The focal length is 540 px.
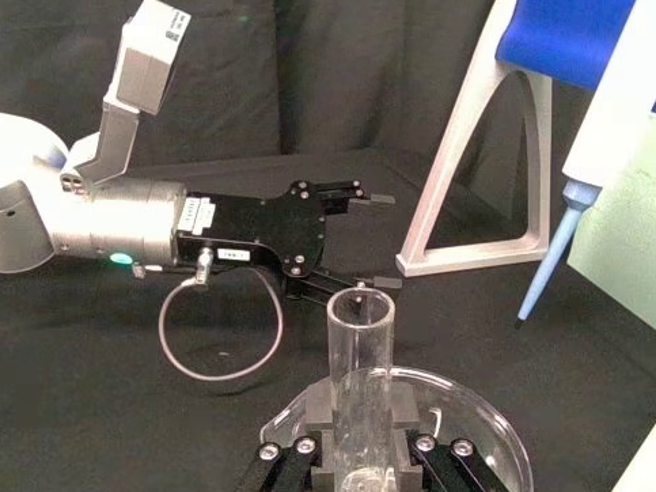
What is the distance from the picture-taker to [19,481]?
0.311 meters

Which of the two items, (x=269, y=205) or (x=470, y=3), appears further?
(x=470, y=3)

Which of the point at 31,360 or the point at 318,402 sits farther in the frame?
the point at 31,360

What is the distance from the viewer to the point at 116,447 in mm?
335

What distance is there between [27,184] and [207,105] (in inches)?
16.95

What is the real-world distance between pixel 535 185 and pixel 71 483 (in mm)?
457

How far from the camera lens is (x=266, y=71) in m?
0.719

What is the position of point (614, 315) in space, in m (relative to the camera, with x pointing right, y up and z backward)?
(0.255, -0.062, -0.480)

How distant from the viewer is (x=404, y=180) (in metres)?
0.731

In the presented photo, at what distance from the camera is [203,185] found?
69.5cm

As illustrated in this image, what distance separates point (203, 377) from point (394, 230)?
30.5 cm

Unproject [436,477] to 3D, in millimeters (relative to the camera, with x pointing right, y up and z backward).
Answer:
(26, -55, -127)

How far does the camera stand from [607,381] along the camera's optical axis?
16.11 inches

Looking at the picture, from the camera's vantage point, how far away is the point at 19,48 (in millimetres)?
641

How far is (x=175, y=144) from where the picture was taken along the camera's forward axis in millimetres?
743

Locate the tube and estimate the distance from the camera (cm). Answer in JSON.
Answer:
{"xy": [360, 370], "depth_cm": 13.5}

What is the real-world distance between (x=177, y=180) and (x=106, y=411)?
1.335 feet

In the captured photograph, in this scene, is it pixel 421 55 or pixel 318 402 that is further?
pixel 421 55
